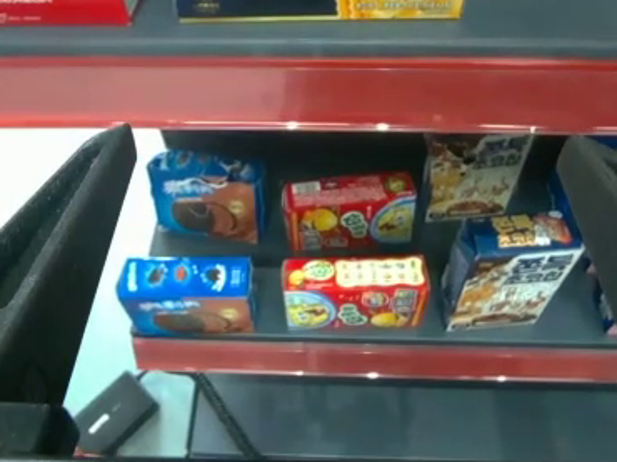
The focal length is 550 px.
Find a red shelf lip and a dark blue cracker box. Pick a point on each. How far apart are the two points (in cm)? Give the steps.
Red shelf lip: at (224, 92), depth ~ 28.4 cm
Dark blue cracker box: at (182, 292), depth ~ 51.1 cm
Difference in the image plane ~ 16.7 cm
Depth difference = 51.1 - 28.4 = 22.7 cm
Distance = sqrt(difference in the image plane**2 + depth difference**2) = sqrt(16.7**2 + 22.7**2) = 28.2 cm
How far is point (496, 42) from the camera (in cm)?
27.6
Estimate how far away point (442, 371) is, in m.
0.57
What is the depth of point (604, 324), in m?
0.57
